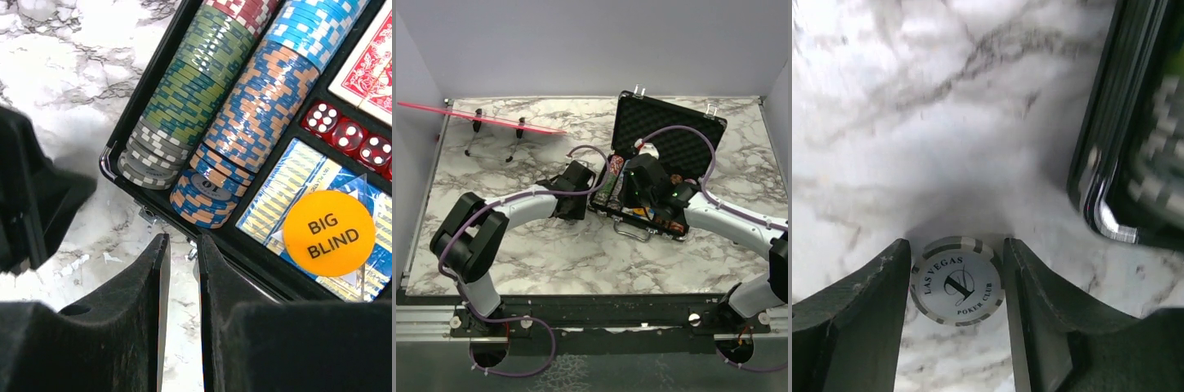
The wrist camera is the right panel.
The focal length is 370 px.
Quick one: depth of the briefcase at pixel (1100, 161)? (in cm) The briefcase at pixel (1100, 161) is at a depth of 10.8 cm.
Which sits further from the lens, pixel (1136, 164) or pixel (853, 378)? Of the two, pixel (853, 378) and pixel (1136, 164), the farther is pixel (1136, 164).
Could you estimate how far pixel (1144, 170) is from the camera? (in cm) The estimated depth of pixel (1144, 170) from the camera is 10.8 cm.
